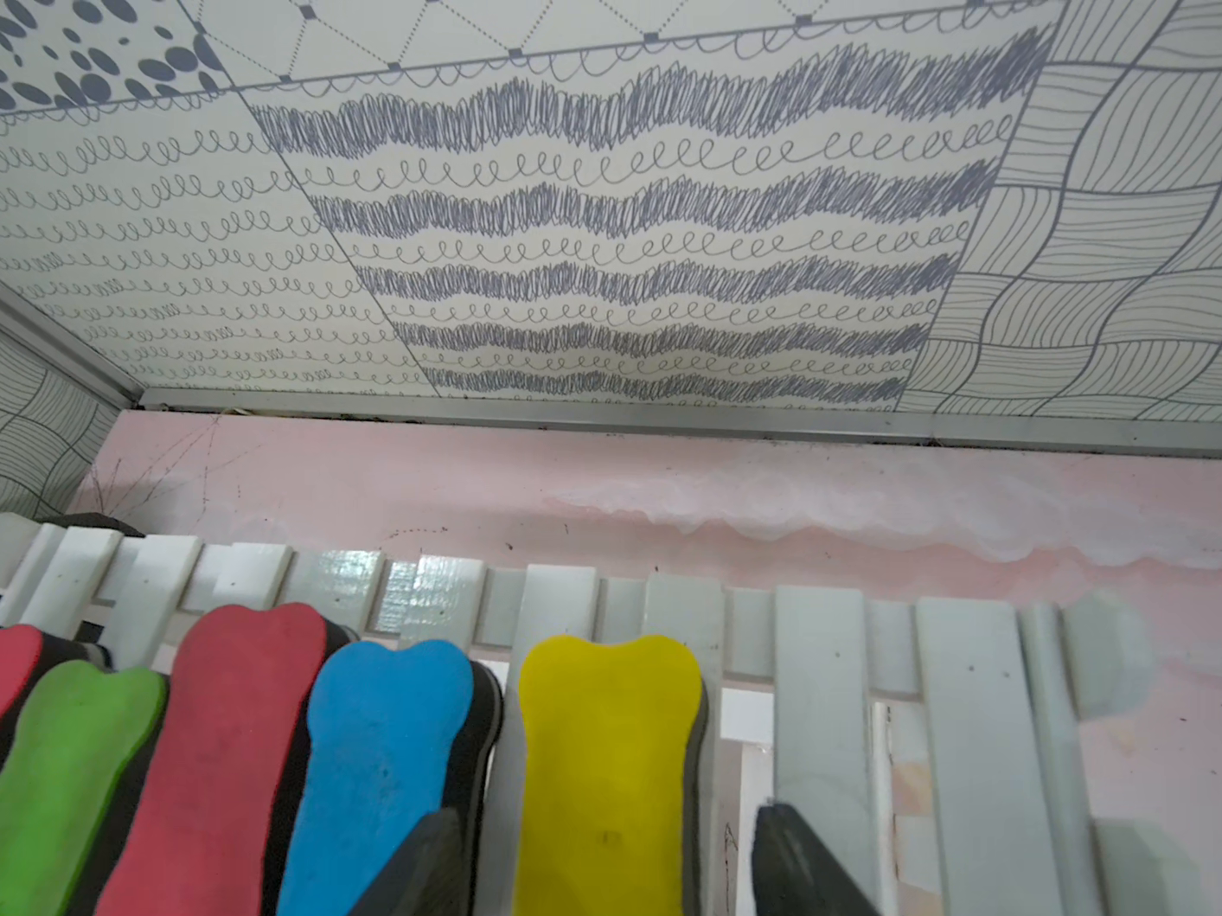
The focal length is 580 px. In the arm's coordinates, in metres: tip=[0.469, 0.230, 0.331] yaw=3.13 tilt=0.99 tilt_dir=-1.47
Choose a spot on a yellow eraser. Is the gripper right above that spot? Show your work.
Yellow eraser: at (605, 719)
Going straight down, the gripper lands at: (611, 841)
Error right in the picture ≈ -0.001 m
Error up in the picture ≈ 0.020 m
Picture right, in the arm's axes = (cos(yaw), sin(yaw)) = (cos(3.13), sin(3.13)) = (-1.000, 0.012)
Picture up, in the arm's axes = (-sin(yaw), cos(yaw)) = (-0.012, -1.000)
Move = error right × picture right + error up × picture up = -0.001 × (-1.000, 0.012) + 0.020 × (-0.012, -1.000) = (0.001, -0.020) m
Goal = tip + move = (0.469, 0.230) + (0.001, -0.020) = (0.470, 0.210) m
Distance to move = √(0.001² + (-0.020)²) = 0.02002 m
Lined up (within 0.02 m)? 0.02002 ≥ 0.02, so no
